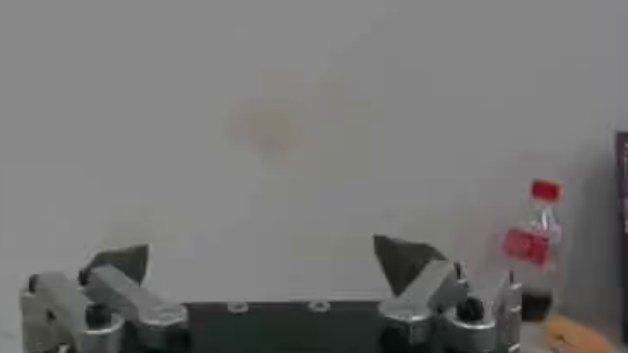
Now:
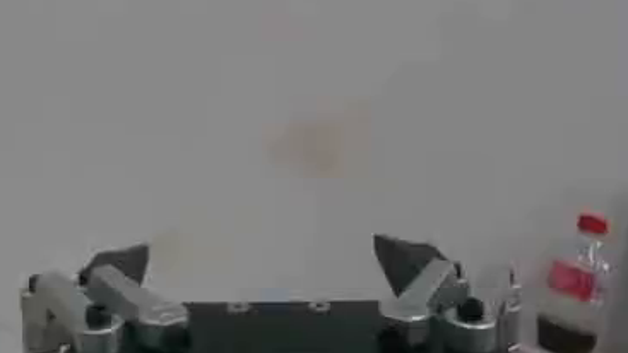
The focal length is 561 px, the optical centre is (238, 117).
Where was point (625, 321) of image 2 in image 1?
[580, 281]
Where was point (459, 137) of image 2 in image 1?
[413, 112]
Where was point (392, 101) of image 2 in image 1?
[346, 79]
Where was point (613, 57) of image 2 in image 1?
[560, 24]
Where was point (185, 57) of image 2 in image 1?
[136, 45]
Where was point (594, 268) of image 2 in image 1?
[548, 232]
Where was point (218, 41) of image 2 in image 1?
[168, 28]
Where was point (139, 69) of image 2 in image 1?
[90, 60]
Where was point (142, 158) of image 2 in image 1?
[99, 150]
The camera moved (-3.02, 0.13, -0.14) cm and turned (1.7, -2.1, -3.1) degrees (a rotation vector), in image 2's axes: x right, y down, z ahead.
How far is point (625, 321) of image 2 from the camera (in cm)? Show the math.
Same point in image 1: (580, 281)
Lens distortion: too large to triangulate
Depth ~ 69.6 cm
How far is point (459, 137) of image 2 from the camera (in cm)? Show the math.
Same point in image 1: (413, 112)
Lens distortion: small
Without the rotation = (413, 112) rotated by (-1.7, 2.1, 3.1) degrees = (435, 139)
Shift in x = 435 - 459 = -24 px
Pixels from centre = 435 - 238 = 197 px
Depth = (focal length * move right - pixels from centre * move ahead) / shift = (561 * (-3.02) - 197 * (-0.14)) / (-24) = (-1694.22 - (-27.58)) / (-24) = -1666.64 / (-24) = 69.4 cm
